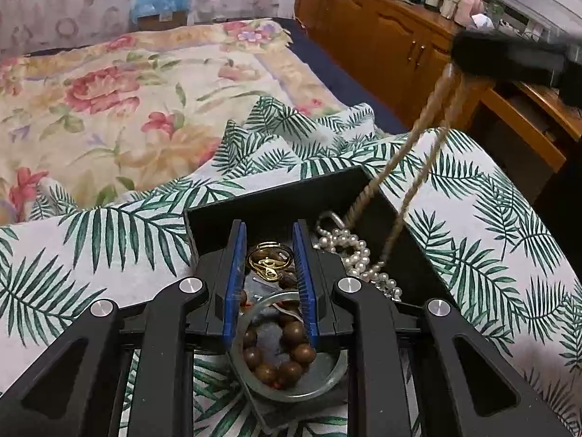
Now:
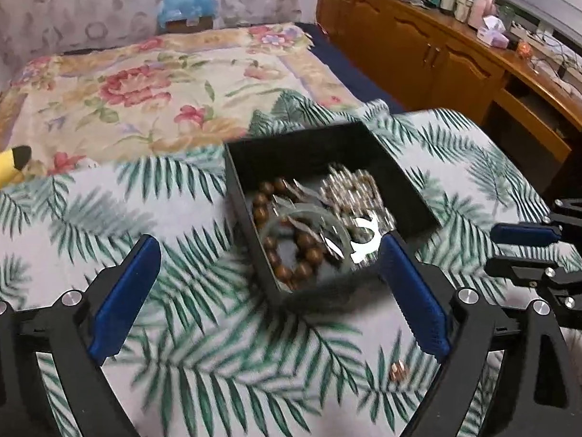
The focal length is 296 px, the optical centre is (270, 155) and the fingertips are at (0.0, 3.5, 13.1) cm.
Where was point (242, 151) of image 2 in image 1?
[210, 214]
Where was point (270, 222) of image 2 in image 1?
[248, 312]
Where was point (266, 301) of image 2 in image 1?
[248, 402]
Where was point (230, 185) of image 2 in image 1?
[195, 255]
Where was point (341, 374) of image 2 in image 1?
out of view
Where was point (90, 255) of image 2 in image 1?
[41, 338]
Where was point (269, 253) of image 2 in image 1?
[248, 351]
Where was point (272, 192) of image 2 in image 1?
[249, 261]
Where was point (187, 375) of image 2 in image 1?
out of view
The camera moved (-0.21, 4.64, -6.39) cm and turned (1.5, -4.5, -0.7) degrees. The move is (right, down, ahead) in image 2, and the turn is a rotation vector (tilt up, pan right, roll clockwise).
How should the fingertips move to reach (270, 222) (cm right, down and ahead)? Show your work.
In image 1: (248, 312)
Lens distortion: too large to triangulate
Depth ≈ 21.8 cm
Right of the camera = (x - centre x) * depth / focal length = (270 - 270) * 21.8 / 296 = 0.0 cm
Down from the camera = (y - centre y) * depth / focal length = (222 - 155) * 21.8 / 296 = 4.9 cm
Offset = (right, down, depth) - fingertips = (0.0, 4.9, 21.8) - (0.0, 3.5, 13.1) = (0.0, 1.4, 8.7) cm
Between the fingers? no
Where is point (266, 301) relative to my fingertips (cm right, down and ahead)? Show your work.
In image 1: (248, 402)
Lens distortion: too large to triangulate
Depth ≈ 18.8 cm
Right of the camera ≈ -0.3 cm
Down from the camera ≈ 10.2 cm
Offset = (right, down, depth) - fingertips = (-0.3, 10.2, 18.8) - (0.0, 3.5, 13.1) = (-0.3, 6.7, 5.7) cm
Between the fingers? no
